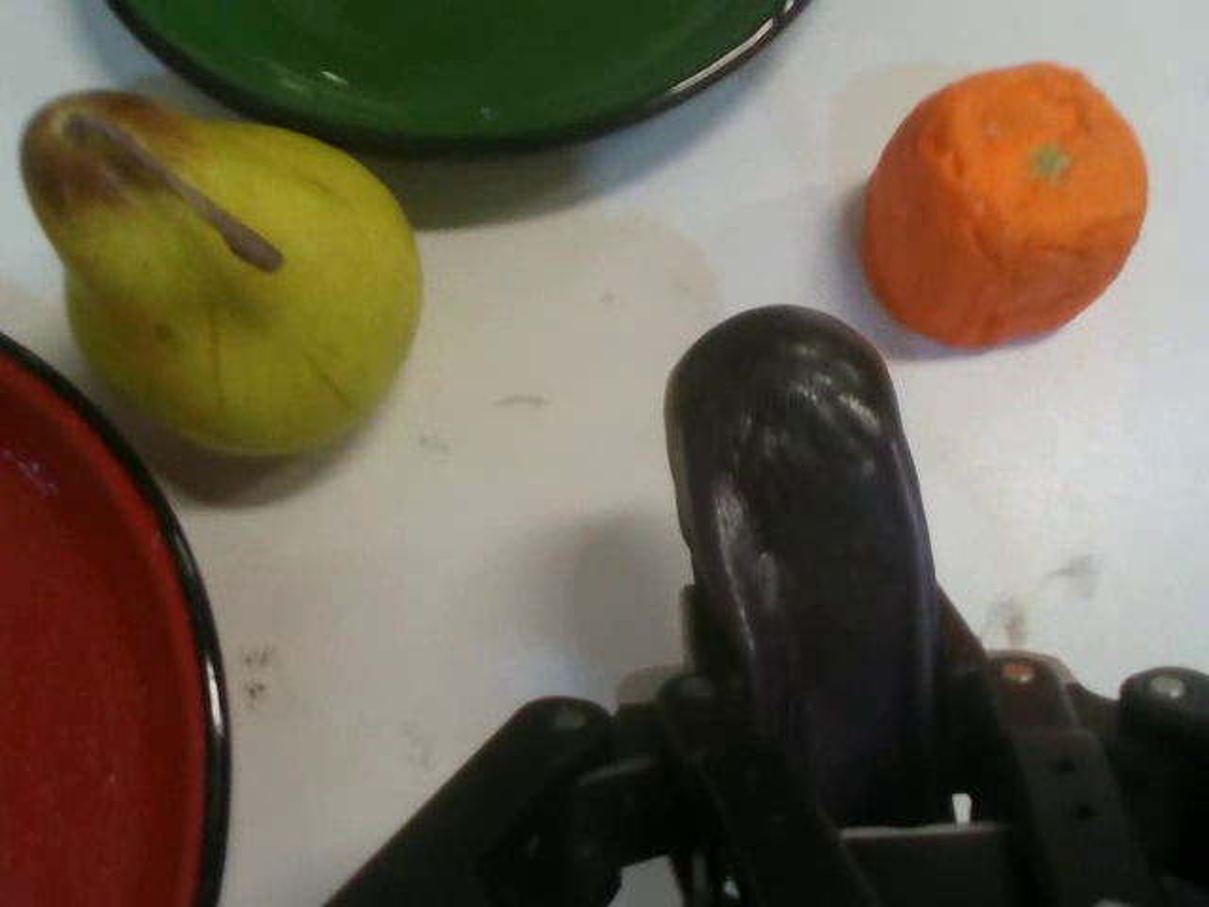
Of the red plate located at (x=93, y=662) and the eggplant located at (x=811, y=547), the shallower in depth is the eggplant.
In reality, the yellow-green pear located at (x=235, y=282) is 7.6 centimeters wide.
